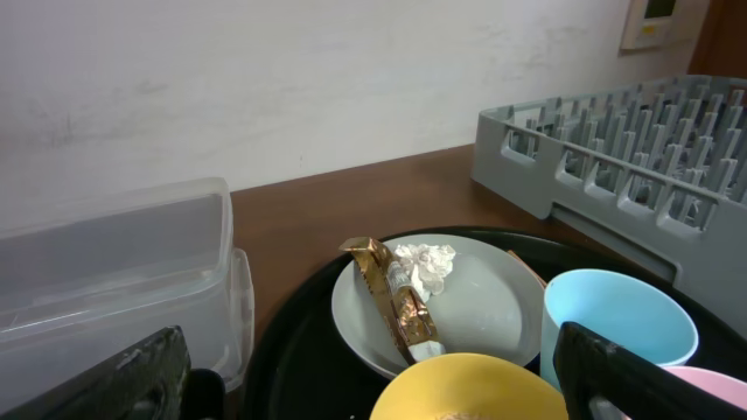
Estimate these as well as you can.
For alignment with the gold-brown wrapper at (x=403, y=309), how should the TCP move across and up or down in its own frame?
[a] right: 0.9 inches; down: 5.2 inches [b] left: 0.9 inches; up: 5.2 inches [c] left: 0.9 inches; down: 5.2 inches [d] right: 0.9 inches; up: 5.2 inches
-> [a] right: 0.9 inches; down: 5.2 inches
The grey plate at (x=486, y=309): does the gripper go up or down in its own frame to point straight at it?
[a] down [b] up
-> [a] down
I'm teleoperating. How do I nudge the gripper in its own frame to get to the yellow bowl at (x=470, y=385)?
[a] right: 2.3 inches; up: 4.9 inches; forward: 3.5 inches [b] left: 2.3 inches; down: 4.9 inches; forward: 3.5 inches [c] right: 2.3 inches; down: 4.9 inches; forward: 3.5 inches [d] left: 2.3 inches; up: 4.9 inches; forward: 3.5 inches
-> [c] right: 2.3 inches; down: 4.9 inches; forward: 3.5 inches
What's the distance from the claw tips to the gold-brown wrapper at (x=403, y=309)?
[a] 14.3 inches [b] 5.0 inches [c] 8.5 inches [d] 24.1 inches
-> [c] 8.5 inches
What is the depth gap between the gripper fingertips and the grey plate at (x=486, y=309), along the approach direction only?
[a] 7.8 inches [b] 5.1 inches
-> [a] 7.8 inches
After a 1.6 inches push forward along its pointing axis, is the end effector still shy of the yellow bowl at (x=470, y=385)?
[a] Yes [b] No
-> [a] Yes
